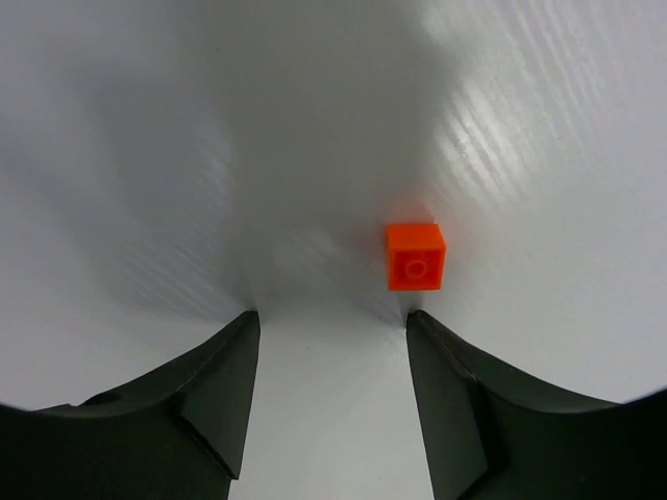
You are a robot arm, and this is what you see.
- Report the depth value at the orange lego. Roughly is fine.
- about 12 cm
